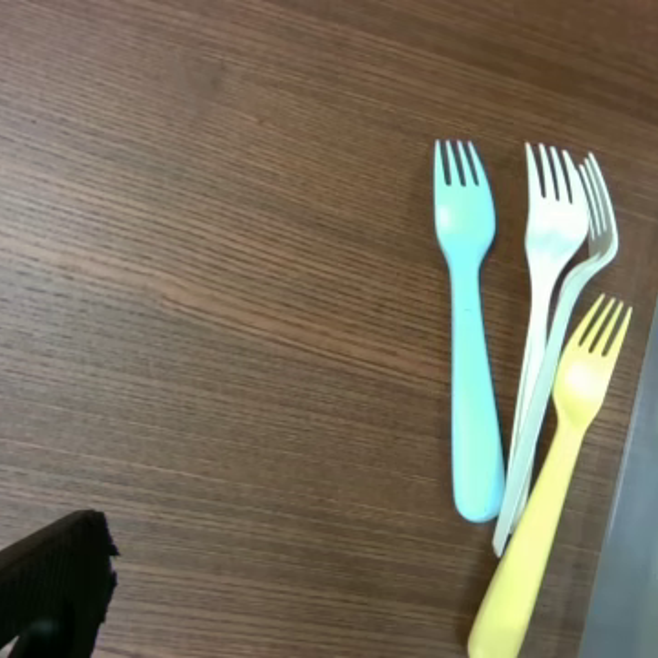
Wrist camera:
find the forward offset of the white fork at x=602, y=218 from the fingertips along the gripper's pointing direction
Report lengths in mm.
about 176 millimeters
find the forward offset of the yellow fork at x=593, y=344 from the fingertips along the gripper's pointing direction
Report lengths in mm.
about 158 millimeters
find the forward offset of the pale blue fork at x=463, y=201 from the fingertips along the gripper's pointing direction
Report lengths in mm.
about 170 millimeters
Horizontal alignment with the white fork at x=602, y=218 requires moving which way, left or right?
right
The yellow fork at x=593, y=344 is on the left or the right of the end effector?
right
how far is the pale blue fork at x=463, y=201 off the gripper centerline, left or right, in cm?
right: 2.7 centimeters
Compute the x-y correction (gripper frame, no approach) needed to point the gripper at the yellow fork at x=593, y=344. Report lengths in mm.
right: 85 millimeters; down: 46 millimeters
